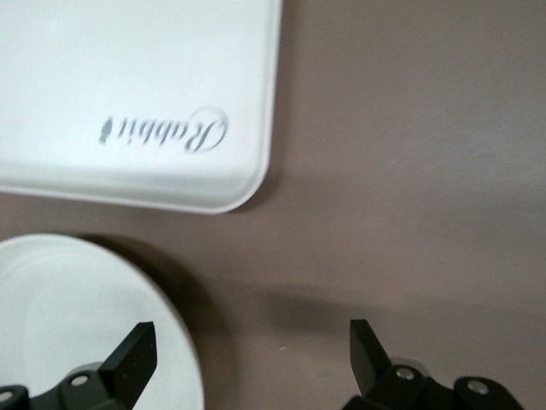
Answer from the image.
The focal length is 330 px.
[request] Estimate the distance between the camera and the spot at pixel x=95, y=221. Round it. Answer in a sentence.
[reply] As far as I can tell, the spot at pixel x=95, y=221 is 23 centimeters from the camera.
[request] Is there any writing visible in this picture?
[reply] Yes, there is some dark lettering on a white item.
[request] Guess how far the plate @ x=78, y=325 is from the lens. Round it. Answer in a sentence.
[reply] From the lens, the plate @ x=78, y=325 is about 23 centimeters away.
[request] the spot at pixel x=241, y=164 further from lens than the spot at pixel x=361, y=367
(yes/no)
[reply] yes
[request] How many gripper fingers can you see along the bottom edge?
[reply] Two fingers
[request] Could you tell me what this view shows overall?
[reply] A white rectangular tray with rounded corners and upside-down lettering sits at the upper left, with a round white dish below it. Both rest on a plain brownish surface that is mostly empty on the right. Black gripper fingers reach in from the bottom edge.
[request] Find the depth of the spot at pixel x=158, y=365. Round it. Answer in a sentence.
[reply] The spot at pixel x=158, y=365 sits 23 centimeters from the camera.
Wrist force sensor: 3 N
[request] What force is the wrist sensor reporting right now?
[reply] The wrist force sensor is reporting 3 N.
